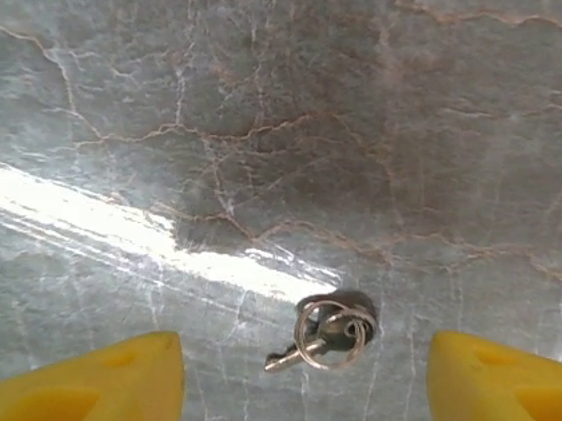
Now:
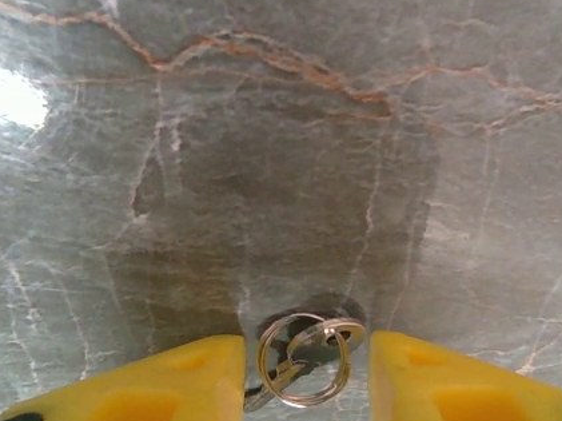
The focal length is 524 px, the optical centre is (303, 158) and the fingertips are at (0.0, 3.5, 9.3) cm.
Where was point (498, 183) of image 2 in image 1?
[464, 304]
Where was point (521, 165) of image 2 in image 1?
[477, 292]
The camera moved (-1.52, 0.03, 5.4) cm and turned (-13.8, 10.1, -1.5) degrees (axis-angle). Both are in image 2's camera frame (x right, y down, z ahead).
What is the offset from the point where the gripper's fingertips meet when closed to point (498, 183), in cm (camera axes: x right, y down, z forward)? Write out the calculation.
Match in image 1: (464, 304)
Lens distortion: small
Corrected for the turn = (464, 304) rotated by (13.8, -10.1, 1.5) degrees = (361, 174)
Parallax in x = 361 - 498 = -137 px
Pixels from centre = 361 - 303 = 58 px
Depth = (focal length * move right - pixels from centre * move ahead) / parallax = (524 * (-1.52) - 58 * 5.4) / (-137) = (-796.48 - 313.2) / (-137) = -1109.68 / (-137) = 8.1 cm
Right of the camera = (x - centre x) * depth / focal length = (498 - 303) * 8.1 / 524 = 3.0 cm
Down from the camera = (y - centre y) * depth / focal length = (183 - 158) * 8.1 / 524 = 0.4 cm
Offset = (right, down, depth) - fingertips = (3.0, 0.4, 8.1) - (0.0, 3.5, 9.3) = (3.0, -3.1, -1.2) cm
Would the fingertips close on that exact spot? no
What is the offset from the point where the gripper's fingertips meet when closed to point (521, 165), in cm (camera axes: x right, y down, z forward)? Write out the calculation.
Match in image 1: (477, 292)
Lens distortion: small
Corrected for the turn = (477, 292) rotated by (13.8, -10.1, 1.5) degrees = (373, 163)
Parallax in x = 373 - 521 = -148 px
Pixels from centre = 373 - 303 = 70 px
Depth = (focal length * move right - pixels from centre * move ahead) / parallax = (524 * (-1.52) - 70 * 5.4) / (-148) = (-796.48 - 378) / (-148) = -1174.48 / (-148) = 7.9 cm
Right of the camera = (x - centre x) * depth / focal length = (521 - 303) * 7.9 / 524 = 3.3 cm
Down from the camera = (y - centre y) * depth / focal length = (165 - 158) * 7.9 / 524 = 0.1 cm
Offset = (right, down, depth) - fingertips = (3.3, 0.1, 7.9) - (0.0, 3.5, 9.3) = (3.3, -3.4, -1.4) cm
Would the fingertips close on that exact spot? no
